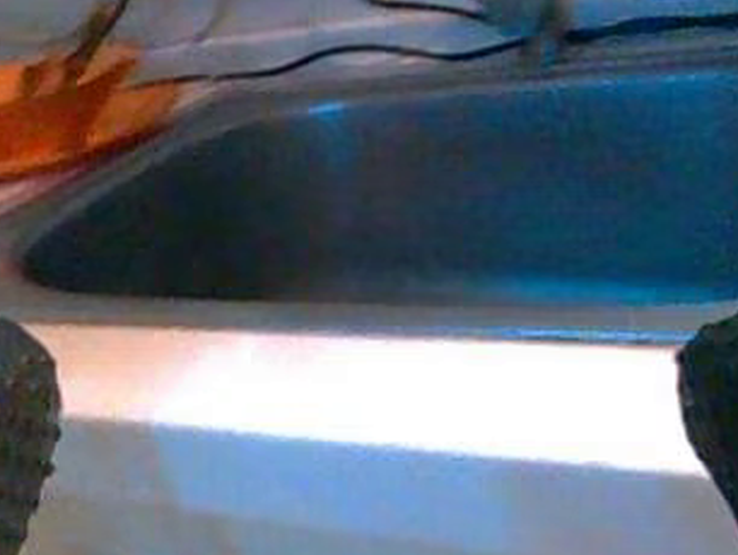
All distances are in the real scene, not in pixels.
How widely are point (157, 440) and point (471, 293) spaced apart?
0.427 meters

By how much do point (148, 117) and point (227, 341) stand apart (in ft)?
1.208

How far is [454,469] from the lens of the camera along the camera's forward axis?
27.2 cm

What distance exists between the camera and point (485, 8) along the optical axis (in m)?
0.687

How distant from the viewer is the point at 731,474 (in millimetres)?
99

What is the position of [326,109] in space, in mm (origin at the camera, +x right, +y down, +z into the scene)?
(-32, -121, 701)

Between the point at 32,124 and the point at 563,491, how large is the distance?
1.658ft

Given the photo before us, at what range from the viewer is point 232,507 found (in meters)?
0.310

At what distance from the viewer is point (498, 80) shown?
669 millimetres

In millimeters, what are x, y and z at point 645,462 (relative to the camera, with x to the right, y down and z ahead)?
(69, 47, 250)

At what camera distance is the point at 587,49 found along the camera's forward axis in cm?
68.8

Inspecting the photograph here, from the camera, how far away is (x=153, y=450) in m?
0.312

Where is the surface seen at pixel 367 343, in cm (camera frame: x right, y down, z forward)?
(-0.1, 2.3, 33.4)

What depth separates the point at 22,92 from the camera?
2.433 feet

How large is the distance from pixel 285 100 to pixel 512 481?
1.691 ft

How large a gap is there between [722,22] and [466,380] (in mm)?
467

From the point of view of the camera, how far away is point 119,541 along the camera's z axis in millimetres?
344

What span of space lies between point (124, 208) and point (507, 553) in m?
0.414
